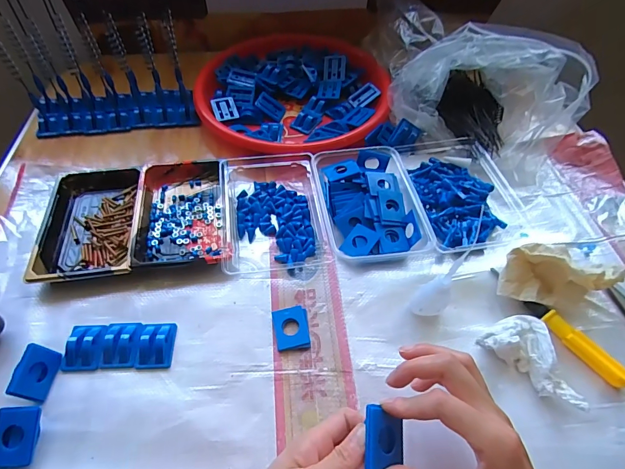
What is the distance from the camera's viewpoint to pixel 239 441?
31.0 centimetres

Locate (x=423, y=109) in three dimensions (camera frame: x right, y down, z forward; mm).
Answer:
(155, -176, 527)

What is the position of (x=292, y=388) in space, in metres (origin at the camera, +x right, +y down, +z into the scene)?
(-0.019, 0.142, 0.338)

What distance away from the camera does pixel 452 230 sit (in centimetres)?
44.1

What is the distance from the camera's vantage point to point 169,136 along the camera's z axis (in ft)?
1.810

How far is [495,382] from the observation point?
350 millimetres

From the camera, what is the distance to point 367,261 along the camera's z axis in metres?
0.417

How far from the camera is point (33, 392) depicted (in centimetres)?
31.5

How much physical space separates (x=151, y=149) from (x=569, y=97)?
589 millimetres

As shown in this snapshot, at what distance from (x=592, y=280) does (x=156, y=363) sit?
1.407ft

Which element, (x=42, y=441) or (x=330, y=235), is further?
(x=330, y=235)

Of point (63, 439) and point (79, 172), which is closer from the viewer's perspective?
point (63, 439)

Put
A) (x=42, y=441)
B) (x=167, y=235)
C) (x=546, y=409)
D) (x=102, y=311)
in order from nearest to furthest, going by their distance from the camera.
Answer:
(x=42, y=441), (x=546, y=409), (x=102, y=311), (x=167, y=235)

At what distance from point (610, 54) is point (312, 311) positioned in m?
1.263

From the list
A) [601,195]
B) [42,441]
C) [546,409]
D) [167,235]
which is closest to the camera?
[42,441]

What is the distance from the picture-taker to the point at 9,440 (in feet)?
0.945

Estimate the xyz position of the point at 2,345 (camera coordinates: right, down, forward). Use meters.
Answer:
(-0.305, 0.109, 0.345)

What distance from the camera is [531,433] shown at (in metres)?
0.327

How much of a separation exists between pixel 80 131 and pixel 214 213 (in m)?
0.282

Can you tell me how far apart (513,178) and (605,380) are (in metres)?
0.244

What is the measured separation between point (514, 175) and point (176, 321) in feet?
1.462

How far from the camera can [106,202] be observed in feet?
1.493

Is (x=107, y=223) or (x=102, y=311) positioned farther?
(x=107, y=223)
